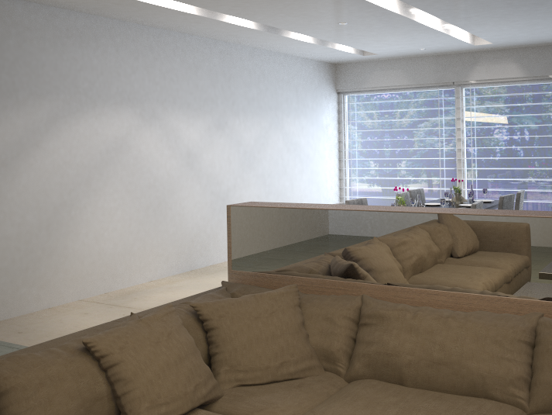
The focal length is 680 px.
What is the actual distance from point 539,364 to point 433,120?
7494 millimetres

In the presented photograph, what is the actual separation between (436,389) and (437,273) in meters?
0.51

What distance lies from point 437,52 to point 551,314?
6900mm

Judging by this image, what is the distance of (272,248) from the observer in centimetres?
331

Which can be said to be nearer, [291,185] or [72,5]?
[72,5]

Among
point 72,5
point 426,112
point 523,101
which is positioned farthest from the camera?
point 426,112

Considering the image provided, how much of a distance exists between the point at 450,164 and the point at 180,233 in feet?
14.0

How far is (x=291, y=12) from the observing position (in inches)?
238

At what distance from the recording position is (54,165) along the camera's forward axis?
5676 millimetres

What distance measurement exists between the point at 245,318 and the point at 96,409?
0.71 meters

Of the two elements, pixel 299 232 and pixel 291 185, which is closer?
pixel 299 232

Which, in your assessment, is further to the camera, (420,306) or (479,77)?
(479,77)

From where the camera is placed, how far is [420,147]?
31.9ft

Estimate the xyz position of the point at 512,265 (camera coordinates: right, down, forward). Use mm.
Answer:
(926, 224, 2735)

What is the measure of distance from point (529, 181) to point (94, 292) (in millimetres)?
5794

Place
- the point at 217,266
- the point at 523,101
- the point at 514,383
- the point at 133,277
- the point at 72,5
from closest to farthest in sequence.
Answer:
the point at 514,383 → the point at 72,5 → the point at 133,277 → the point at 217,266 → the point at 523,101

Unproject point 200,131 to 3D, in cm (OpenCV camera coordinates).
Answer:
(-81, -82, 737)

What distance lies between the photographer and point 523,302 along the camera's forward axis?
2.73 metres

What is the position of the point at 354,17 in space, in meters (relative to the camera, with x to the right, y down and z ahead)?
(0.75, -1.80, 6.38)

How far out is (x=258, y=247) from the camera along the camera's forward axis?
3.35 meters

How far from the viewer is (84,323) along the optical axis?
5.22m

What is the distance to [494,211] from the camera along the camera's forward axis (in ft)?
9.45

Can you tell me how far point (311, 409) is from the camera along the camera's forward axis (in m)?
2.46
